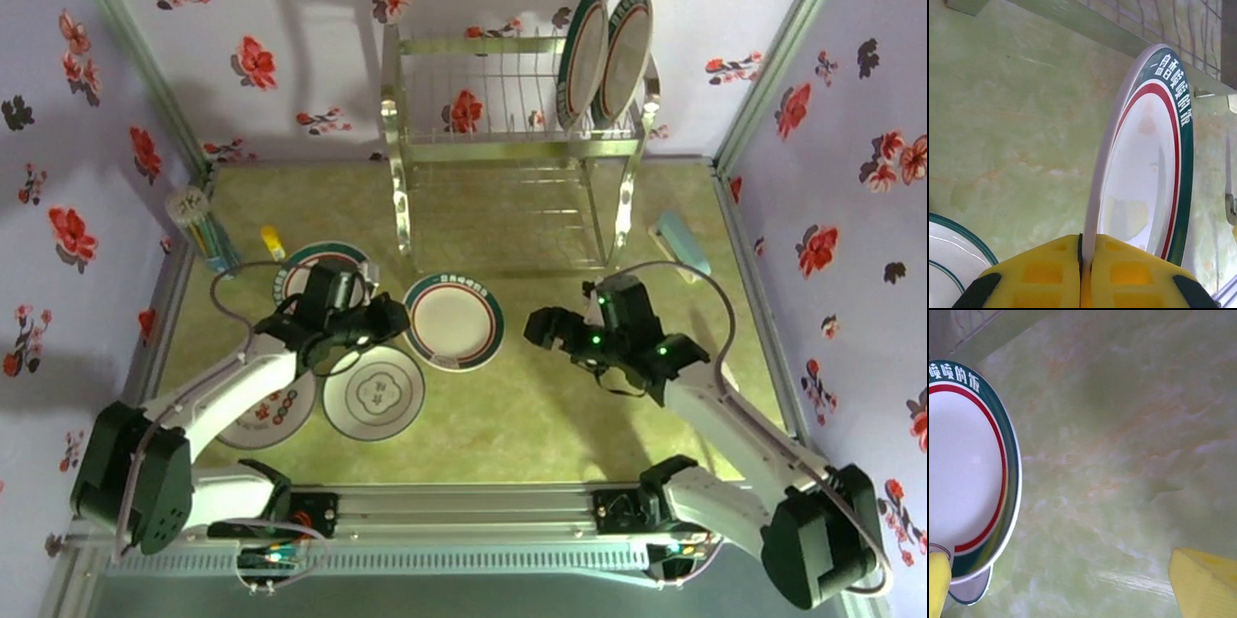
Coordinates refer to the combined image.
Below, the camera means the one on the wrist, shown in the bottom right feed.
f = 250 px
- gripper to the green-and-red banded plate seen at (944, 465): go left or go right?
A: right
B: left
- B
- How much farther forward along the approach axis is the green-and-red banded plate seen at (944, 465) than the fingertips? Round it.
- 5 inches.
